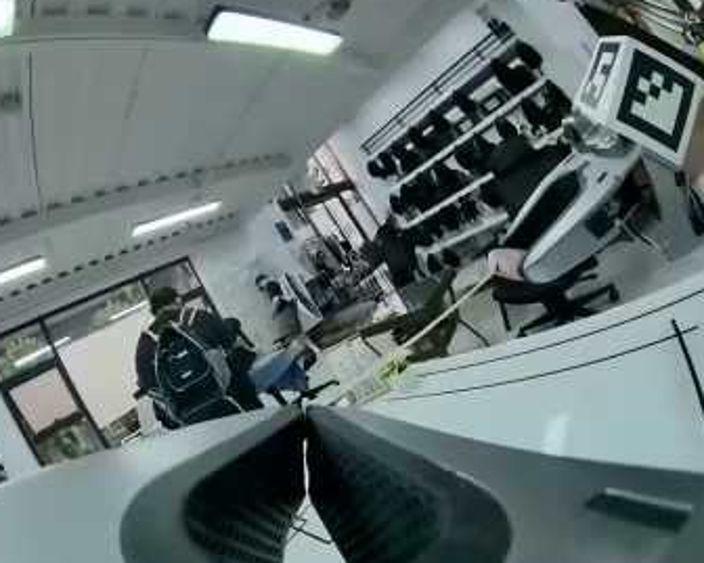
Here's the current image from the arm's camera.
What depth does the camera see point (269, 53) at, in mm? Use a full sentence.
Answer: Along the camera's viewing axis, point (269, 53) is 2252 mm out.
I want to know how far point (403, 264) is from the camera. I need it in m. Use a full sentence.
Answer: Looking through the camera, point (403, 264) is about 2.804 m away.
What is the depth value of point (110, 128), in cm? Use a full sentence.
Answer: The z-distance from the camera to point (110, 128) is 184.9 cm.
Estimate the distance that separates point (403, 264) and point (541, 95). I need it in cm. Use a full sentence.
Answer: In the real scene, point (403, 264) and point (541, 95) are separated by 192.1 cm, point to point.
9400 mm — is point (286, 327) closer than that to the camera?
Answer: Yes
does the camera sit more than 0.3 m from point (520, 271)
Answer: No
